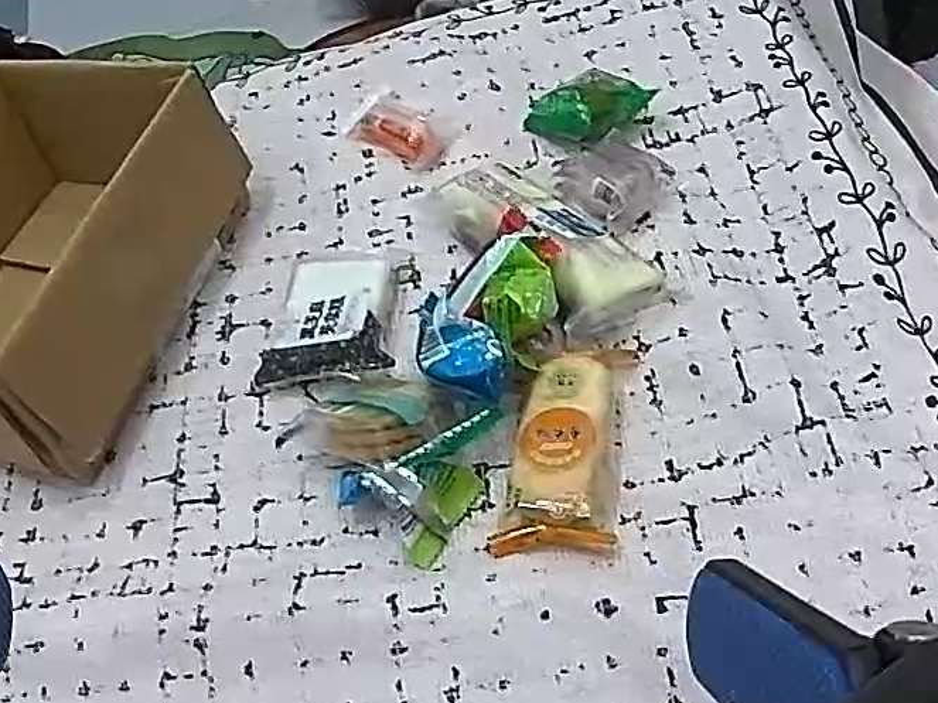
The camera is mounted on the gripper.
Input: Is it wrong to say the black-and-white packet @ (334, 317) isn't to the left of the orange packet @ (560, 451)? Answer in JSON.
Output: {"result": "yes"}
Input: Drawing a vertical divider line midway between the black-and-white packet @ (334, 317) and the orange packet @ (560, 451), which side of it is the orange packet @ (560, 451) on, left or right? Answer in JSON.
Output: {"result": "right"}
